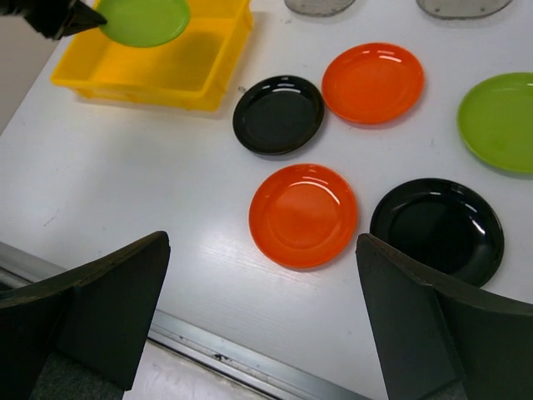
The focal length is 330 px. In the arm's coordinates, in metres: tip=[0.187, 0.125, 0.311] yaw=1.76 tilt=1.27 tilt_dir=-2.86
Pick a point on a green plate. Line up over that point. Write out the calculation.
Green plate: at (495, 117)
Spot straight below the gripper: (336, 298)
Offset right in the picture ≈ 0.229 m
Offset up in the picture ≈ 0.230 m
Picture right, in the arm's axes = (cos(yaw), sin(yaw)) = (cos(1.76), sin(1.76)) = (-0.188, 0.982)
Picture up, in the arm's axes = (-sin(yaw), cos(yaw)) = (-0.982, -0.188)
Move = offset right * picture right + offset up * picture up = 0.229 * (-0.188, 0.982) + 0.230 * (-0.982, -0.188) = (-0.269, 0.182) m
Goal = tip + move = (0.187, 0.125) + (-0.269, 0.182) = (-0.082, 0.307) m
Length of the move = sqrt((-0.269)^2 + 0.182^2) = 0.325 m
Lined up already (within 0.02 m)? 0.325 >= 0.02, so no
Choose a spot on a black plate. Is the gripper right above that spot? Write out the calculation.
Black plate: at (437, 221)
Spot straight below the gripper: (336, 298)
Offset right in the picture ≈ 0.133 m
Offset up in the picture ≈ 0.090 m
Picture right, in the arm's axes = (cos(yaw), sin(yaw)) = (cos(1.76), sin(1.76)) = (-0.188, 0.982)
Picture up, in the arm's axes = (-sin(yaw), cos(yaw)) = (-0.982, -0.188)
Move = offset right * picture right + offset up * picture up = 0.133 * (-0.188, 0.982) + 0.090 * (-0.982, -0.188) = (-0.113, 0.114) m
Goal = tip + move = (0.187, 0.125) + (-0.113, 0.114) = (0.074, 0.239) m
Length of the move = sqrt((-0.113)^2 + 0.114^2) = 0.161 m
Lined up (within 0.02 m)? 0.161 >= 0.02, so no
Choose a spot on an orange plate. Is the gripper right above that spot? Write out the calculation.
Orange plate: at (304, 207)
Spot straight below the gripper: (336, 298)
Offset right in the picture ≈ -0.037 m
Offset up in the picture ≈ 0.124 m
Picture right, in the arm's axes = (cos(yaw), sin(yaw)) = (cos(1.76), sin(1.76)) = (-0.188, 0.982)
Picture up, in the arm's axes = (-sin(yaw), cos(yaw)) = (-0.982, -0.188)
Move = offset right * picture right + offset up * picture up = -0.037 * (-0.188, 0.982) + 0.124 * (-0.982, -0.188) = (-0.115, -0.060) m
Goal = tip + move = (0.187, 0.125) + (-0.115, -0.060) = (0.072, 0.065) m
Length of the move = sqrt((-0.115)^2 + (-0.060)^2) = 0.130 m
Lined up (within 0.02 m)? 0.130 >= 0.02, so no
